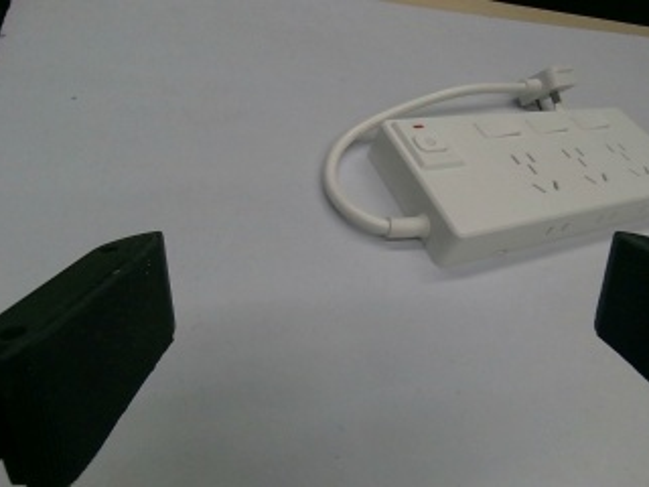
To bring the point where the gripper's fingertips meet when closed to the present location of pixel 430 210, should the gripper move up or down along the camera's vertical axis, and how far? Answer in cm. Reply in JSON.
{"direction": "up", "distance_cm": 2.3}

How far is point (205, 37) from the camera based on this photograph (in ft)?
0.995

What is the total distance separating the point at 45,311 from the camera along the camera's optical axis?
64 millimetres

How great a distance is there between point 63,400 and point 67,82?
0.779ft

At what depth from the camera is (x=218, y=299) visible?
18.4cm

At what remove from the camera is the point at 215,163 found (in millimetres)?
231

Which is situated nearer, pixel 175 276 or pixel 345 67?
pixel 175 276

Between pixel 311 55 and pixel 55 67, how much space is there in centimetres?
15.9

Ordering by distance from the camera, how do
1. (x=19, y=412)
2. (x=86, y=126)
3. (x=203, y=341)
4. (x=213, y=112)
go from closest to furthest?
(x=19, y=412)
(x=203, y=341)
(x=86, y=126)
(x=213, y=112)

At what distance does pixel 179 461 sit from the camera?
145 millimetres

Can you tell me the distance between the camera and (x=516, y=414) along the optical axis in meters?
0.177

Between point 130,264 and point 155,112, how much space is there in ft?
0.635

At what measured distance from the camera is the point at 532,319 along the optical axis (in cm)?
21.0

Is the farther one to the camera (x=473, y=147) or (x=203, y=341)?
(x=473, y=147)

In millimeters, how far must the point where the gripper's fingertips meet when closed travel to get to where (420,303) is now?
97

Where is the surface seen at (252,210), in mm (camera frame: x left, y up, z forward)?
(35, 16, 217)

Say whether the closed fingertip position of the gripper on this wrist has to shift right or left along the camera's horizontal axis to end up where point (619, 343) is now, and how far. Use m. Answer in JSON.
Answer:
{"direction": "right", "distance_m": 0.041}

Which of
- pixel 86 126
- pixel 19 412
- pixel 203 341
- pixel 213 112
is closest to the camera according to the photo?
pixel 19 412

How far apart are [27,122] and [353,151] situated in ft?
0.547

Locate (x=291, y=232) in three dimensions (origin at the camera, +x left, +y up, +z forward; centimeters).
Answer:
(1.6, 0.5, 21.3)

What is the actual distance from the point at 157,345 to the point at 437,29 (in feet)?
1.316

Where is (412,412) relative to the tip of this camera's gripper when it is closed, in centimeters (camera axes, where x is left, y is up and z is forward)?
(-1.7, -6.0, 5.8)

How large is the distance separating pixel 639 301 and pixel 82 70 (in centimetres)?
28.5

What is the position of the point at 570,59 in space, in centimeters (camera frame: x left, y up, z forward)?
(-24.4, 18.2, 41.7)

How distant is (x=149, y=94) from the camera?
25.4 centimetres

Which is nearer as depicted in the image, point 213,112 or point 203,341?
point 203,341

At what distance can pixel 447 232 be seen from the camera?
207mm
